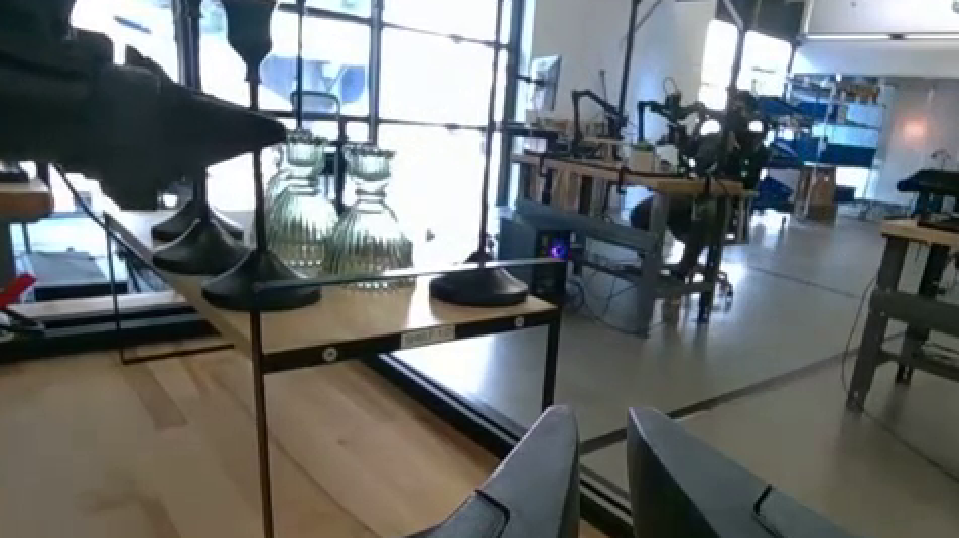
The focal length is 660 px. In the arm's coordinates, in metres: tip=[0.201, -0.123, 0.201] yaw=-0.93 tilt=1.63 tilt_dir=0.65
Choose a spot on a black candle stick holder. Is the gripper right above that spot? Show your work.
Black candle stick holder: at (204, 250)
Spot straight below the gripper: below the picture
Gap right in the picture ~ -0.247 m
Gap up in the picture ~ 0.341 m
Picture right, in the arm's axes = (cos(yaw), sin(yaw)) = (cos(-0.93), sin(-0.93)) = (0.598, -0.802)
Picture up, in the arm's axes = (-sin(yaw), cos(yaw)) = (0.802, 0.598)
Move = gap right * picture right + gap up * picture up = -0.247 * (0.598, -0.802) + 0.341 * (0.802, 0.598) = (0.126, 0.402) m
Target = tip + move = (0.201, -0.123) + (0.126, 0.402) = (0.327, 0.279) m
Distance to move = sqrt(0.126**2 + 0.402**2) = 0.421 m
Lined up (within 0.02 m)? 0.421 >= 0.02, so no
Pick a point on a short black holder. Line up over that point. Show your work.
Short black holder: at (230, 293)
Spot straight below the gripper: below the picture
Gap right in the picture ~ -0.197 m
Gap up in the picture ~ 0.273 m
Picture right, in the arm's axes = (cos(yaw), sin(yaw)) = (cos(-0.93), sin(-0.93)) = (0.598, -0.802)
Picture up, in the arm's axes = (-sin(yaw), cos(yaw)) = (0.802, 0.598)
Move = gap right * picture right + gap up * picture up = -0.197 * (0.598, -0.802) + 0.273 * (0.802, 0.598) = (0.101, 0.321) m
Target = tip + move = (0.201, -0.123) + (0.101, 0.321) = (0.302, 0.198) m
Distance to move = sqrt(0.101**2 + 0.321**2) = 0.337 m
Already lined up (within 0.02 m)? 0.337 >= 0.02, so no
